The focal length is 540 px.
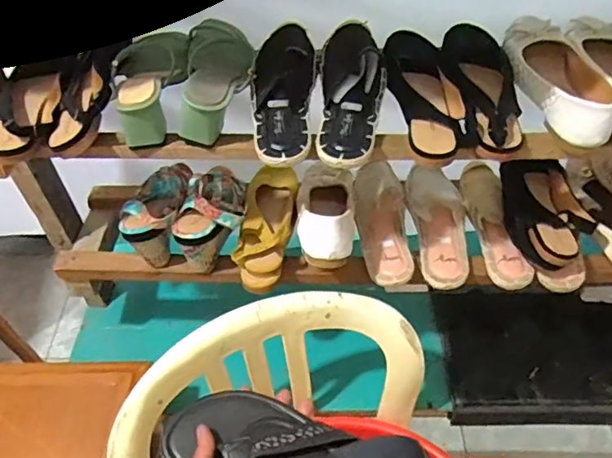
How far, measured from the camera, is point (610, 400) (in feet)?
2.86

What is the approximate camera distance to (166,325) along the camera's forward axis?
1.01 meters

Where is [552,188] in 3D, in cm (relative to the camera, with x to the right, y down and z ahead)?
(37.2, -6.1, 81.4)

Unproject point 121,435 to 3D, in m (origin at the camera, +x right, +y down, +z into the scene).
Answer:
(-0.218, 0.245, 0.640)

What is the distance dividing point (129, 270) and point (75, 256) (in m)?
0.10

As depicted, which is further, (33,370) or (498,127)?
(33,370)

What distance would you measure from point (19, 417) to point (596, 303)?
95.3 centimetres

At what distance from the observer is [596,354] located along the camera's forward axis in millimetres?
935

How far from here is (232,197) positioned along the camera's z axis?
33.26 inches

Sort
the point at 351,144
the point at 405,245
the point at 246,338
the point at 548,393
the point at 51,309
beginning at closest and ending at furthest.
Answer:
the point at 351,144
the point at 246,338
the point at 405,245
the point at 548,393
the point at 51,309

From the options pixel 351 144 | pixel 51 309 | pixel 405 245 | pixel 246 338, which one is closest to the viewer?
pixel 351 144

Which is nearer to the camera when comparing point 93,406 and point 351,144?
point 351,144

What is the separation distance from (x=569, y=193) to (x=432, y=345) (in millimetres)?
337

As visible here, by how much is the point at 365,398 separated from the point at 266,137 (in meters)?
0.48

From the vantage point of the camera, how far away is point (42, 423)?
2.350ft

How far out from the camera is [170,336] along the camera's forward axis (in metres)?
1.01

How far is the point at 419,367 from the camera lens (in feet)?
2.52

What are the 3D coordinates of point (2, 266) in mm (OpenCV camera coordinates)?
(-989, 121, 1756)

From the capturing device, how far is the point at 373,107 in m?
0.66

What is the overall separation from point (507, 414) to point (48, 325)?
4.294 feet

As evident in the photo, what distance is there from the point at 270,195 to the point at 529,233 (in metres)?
0.39

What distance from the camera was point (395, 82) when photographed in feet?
2.27

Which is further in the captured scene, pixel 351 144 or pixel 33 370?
pixel 33 370
